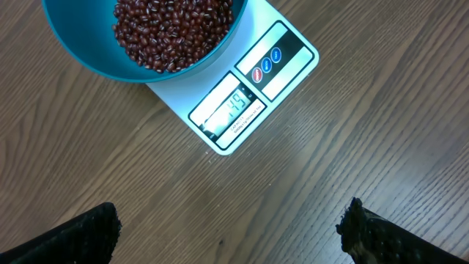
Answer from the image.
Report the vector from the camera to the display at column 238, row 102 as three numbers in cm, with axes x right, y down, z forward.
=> [0.3, -3.3, 25.4]
